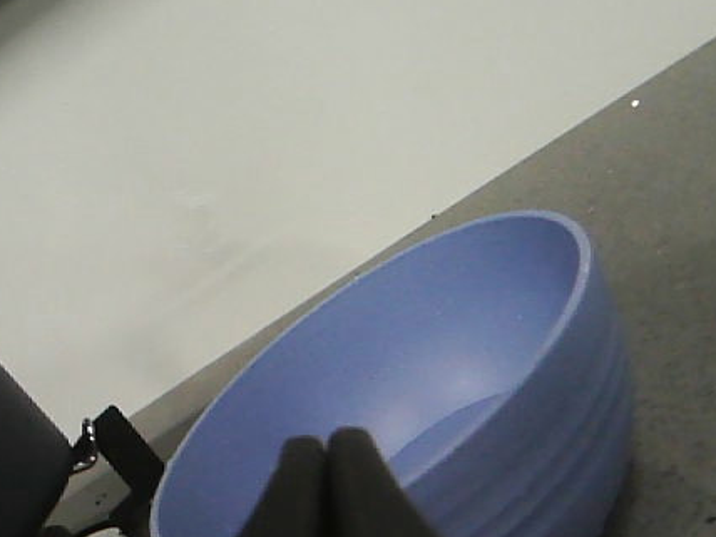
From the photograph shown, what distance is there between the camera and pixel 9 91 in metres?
0.556

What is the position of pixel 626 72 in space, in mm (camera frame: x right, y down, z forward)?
(186, -136, 578)

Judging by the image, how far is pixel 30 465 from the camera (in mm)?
331

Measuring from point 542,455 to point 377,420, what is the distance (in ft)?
0.437

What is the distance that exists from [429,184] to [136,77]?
0.218 meters

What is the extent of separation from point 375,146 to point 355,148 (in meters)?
0.014

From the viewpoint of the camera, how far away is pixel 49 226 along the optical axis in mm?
583

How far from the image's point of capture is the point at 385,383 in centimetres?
31.4

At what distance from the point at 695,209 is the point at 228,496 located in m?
0.236

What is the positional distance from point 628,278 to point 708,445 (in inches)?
4.68

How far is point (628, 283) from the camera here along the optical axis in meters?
0.343

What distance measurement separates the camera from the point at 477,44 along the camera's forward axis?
1.859ft

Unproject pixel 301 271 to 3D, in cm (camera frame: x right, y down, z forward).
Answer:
(-4.2, 0.2, 60.5)

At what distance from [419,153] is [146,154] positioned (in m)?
0.193

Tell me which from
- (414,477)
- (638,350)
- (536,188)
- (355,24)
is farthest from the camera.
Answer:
(355,24)

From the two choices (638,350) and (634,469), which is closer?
(634,469)

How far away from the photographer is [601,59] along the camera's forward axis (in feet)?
1.885

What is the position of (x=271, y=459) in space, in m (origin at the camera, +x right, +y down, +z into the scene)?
(-0.030, 0.067, 0.286)

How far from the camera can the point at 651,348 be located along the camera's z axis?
0.293 meters

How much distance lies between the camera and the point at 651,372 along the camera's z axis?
282 millimetres

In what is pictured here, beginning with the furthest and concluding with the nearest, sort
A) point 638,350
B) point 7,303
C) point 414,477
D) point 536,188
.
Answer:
1. point 7,303
2. point 536,188
3. point 638,350
4. point 414,477

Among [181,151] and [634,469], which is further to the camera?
[181,151]

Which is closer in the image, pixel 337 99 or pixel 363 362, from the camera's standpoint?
pixel 363 362
